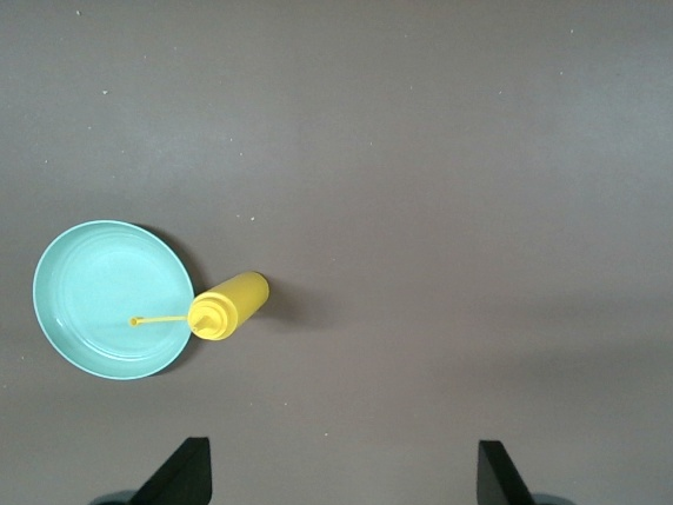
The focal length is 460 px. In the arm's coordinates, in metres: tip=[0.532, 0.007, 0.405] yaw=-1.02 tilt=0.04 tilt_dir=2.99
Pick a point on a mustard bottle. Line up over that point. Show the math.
Mustard bottle: pixel (230, 305)
Going straight down, the gripper lands at: (375, 285)
Offset right in the picture ≈ -0.135 m
Offset up in the picture ≈ 0.001 m
Picture right, in the arm's axes = (cos(yaw), sin(yaw)) = (cos(-1.02), sin(-1.02)) = (0.523, -0.852)
Picture up, in the arm's axes = (-sin(yaw), cos(yaw)) = (0.852, 0.523)
Move = offset right × picture right + offset up × picture up = -0.135 × (0.523, -0.852) + 0.001 × (0.852, 0.523) = (-0.070, 0.116) m
Target = tip + move = (0.532, 0.007) + (-0.070, 0.116) = (0.462, 0.123) m
Length of the move = √((-0.070)² + 0.116²) = 0.135 m
Lined up before the move (within 0.02 m)? 0.135 ≥ 0.02, so no
